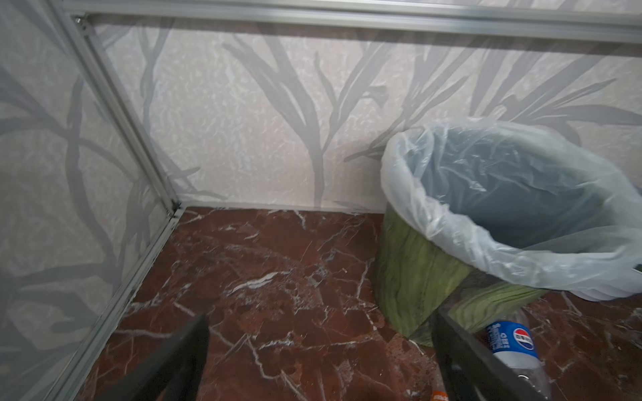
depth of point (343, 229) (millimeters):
538
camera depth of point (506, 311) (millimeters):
263
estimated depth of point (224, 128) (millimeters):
476
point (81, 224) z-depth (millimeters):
397
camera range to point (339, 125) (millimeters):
469
